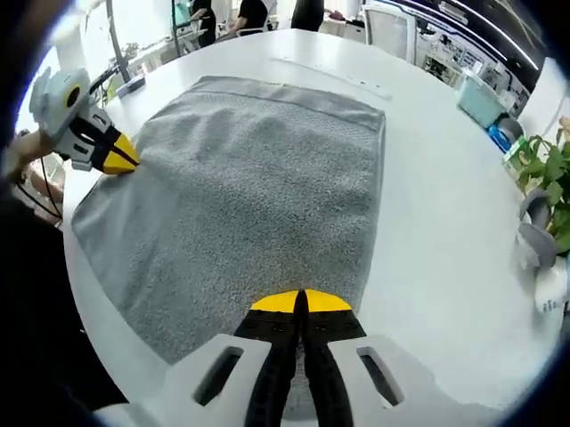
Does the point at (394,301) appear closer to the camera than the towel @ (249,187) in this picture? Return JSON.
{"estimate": true}
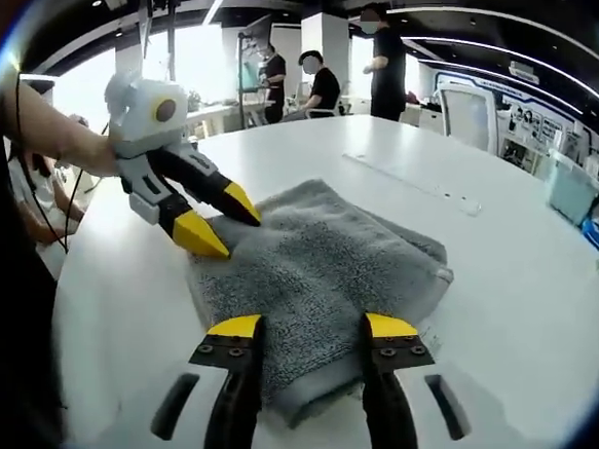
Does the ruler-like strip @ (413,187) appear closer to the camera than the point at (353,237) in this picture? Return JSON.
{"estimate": false}
